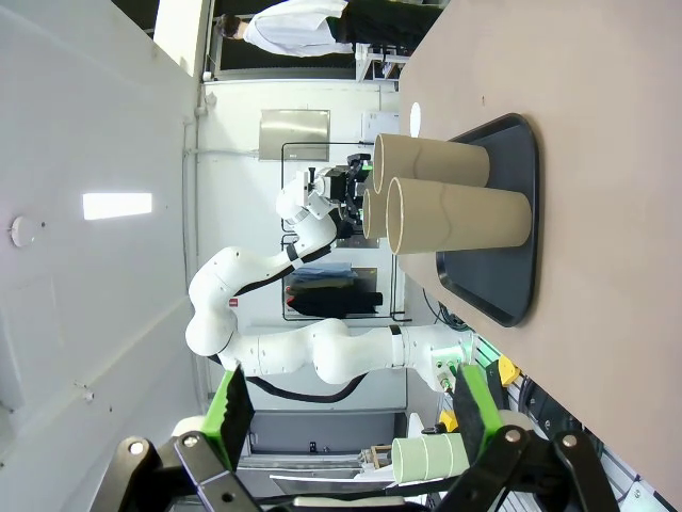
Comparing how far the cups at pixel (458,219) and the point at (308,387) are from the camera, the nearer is the cups at pixel (458,219).
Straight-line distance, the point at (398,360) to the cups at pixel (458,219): 2 feet.
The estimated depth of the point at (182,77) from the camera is 12 feet.
